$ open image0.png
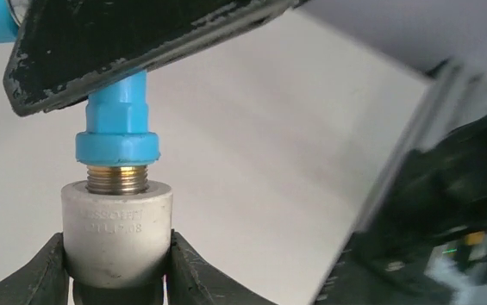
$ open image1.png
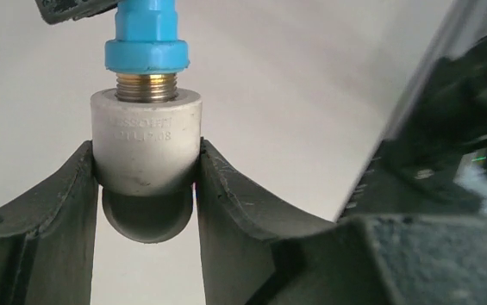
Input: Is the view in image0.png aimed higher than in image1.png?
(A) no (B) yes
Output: B
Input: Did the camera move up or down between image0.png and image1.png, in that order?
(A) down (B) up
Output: A
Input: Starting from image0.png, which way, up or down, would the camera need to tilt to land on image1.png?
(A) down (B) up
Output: A
